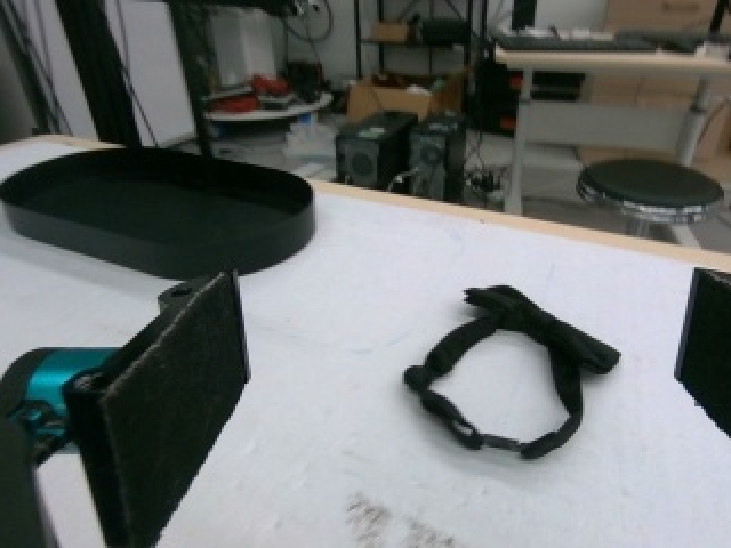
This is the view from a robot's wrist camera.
Query: Which has the larger distance to the camera, pixel [414, 215] or pixel [485, 254]?
Result: pixel [414, 215]
Query: The black oval tray near [158, 206]: more than 30 inches from the lens or not?
Result: no
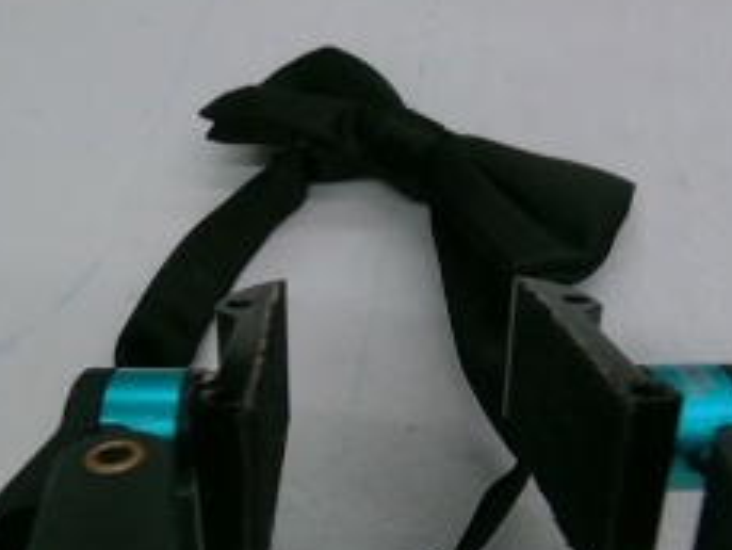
Query: Which has the larger distance to the camera, pixel [599, 439] or pixel [624, 251]?
Result: pixel [624, 251]
Query: Pixel [75, 366]: more than 3 inches from the lens or not?
Result: yes
